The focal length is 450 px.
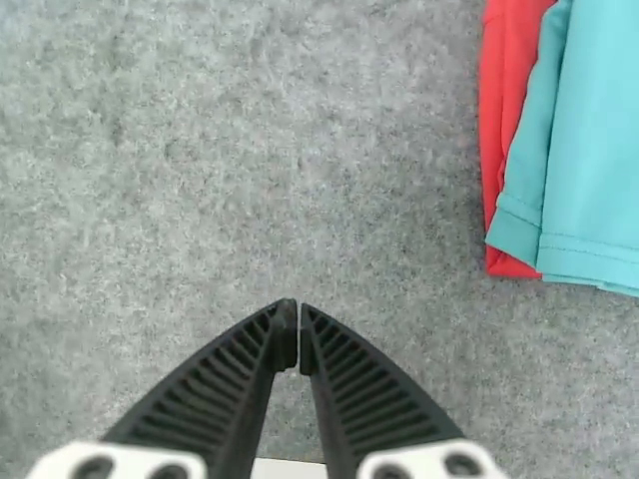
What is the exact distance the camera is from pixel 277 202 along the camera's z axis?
243mm

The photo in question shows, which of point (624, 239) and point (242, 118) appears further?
point (242, 118)

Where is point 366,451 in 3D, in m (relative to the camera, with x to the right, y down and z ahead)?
(0.007, 0.038, 0.080)

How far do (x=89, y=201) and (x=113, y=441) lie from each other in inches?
7.51

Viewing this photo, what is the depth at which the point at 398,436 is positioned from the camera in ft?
0.274

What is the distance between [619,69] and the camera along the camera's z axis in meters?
0.211

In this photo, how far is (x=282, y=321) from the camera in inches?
4.82

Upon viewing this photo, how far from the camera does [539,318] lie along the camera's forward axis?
24.3cm

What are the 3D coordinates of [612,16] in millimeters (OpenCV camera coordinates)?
(133, -105, 211)

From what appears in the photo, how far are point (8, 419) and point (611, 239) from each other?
307 mm

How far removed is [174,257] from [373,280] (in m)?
0.107

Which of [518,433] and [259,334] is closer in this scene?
[259,334]

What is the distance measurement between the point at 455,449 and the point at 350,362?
0.034 m

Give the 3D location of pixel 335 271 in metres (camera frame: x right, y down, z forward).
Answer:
(0.004, 0.017, 0.241)

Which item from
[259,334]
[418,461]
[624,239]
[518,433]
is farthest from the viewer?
[518,433]

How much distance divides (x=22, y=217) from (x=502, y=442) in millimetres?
278

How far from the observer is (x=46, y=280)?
0.234 m

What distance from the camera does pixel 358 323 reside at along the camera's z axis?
0.783 feet

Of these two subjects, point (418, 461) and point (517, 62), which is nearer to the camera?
point (418, 461)

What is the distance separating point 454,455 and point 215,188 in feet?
0.645

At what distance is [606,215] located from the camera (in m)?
0.208

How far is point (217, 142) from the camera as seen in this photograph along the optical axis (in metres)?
0.244

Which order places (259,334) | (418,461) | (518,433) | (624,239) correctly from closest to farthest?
(418,461) < (259,334) < (624,239) < (518,433)
